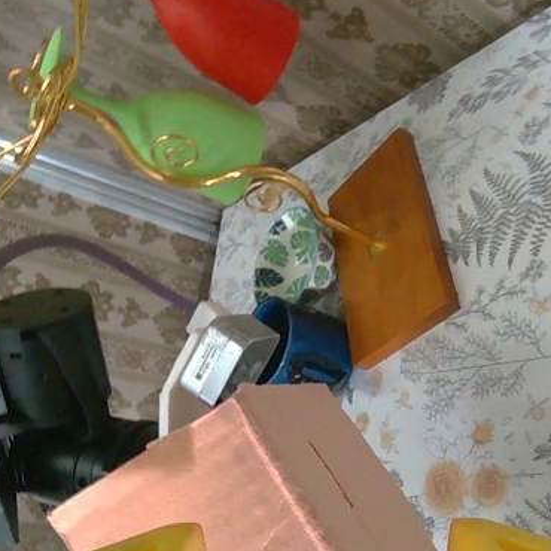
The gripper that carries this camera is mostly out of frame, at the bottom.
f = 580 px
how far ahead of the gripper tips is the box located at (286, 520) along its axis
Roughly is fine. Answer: around 4 centimeters
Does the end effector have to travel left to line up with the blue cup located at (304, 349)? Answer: yes
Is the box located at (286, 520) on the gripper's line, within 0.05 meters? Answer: yes
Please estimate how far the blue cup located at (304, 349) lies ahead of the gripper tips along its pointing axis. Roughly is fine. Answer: around 40 centimeters
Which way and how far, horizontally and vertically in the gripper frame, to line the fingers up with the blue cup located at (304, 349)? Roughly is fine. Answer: 1 centimeter left / 17 centimeters down
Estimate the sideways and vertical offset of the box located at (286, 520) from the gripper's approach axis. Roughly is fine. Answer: 1 centimeter left, 4 centimeters down
